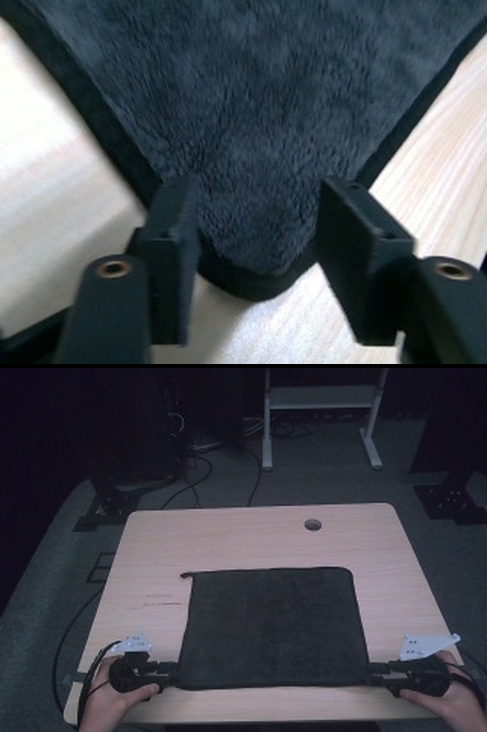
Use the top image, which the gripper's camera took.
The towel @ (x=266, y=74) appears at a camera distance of 16.7cm.
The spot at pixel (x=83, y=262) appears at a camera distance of 11.3cm.
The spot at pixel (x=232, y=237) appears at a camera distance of 13.3cm.
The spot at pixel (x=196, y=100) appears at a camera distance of 14.8cm.
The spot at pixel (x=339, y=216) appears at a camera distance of 8.9cm.
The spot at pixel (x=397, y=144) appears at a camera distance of 18.4cm.
